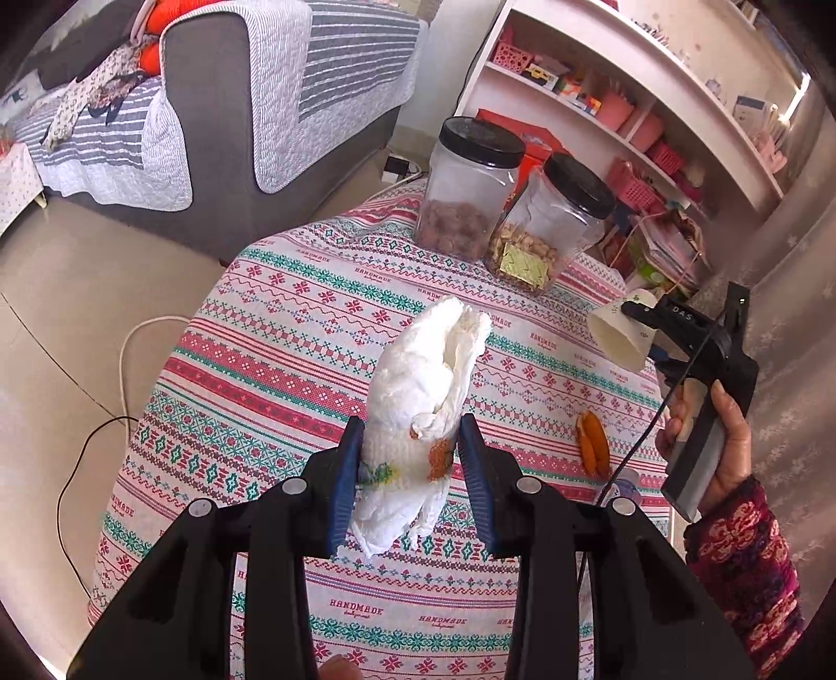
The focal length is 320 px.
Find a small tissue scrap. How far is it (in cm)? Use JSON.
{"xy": [419, 386], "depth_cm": 10.8}
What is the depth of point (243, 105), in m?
0.27
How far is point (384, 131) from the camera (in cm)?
85.2
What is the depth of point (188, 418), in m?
0.21
